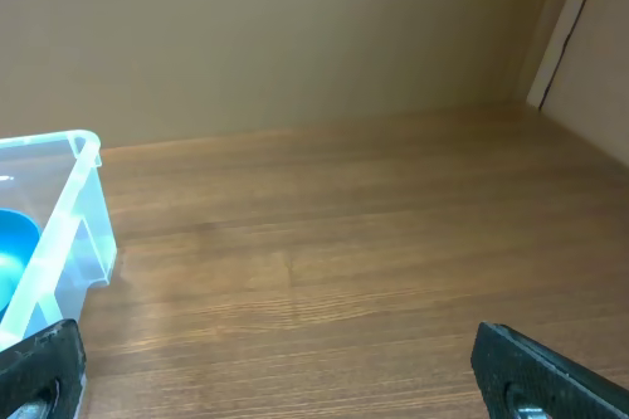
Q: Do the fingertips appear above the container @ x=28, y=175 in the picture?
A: no
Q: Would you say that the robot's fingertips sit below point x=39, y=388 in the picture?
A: no
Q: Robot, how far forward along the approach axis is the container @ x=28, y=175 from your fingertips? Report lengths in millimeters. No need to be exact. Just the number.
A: 312
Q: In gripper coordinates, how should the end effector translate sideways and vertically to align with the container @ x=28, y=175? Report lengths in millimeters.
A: left by 269 / down by 87
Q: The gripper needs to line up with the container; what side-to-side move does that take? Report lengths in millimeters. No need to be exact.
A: left by 269
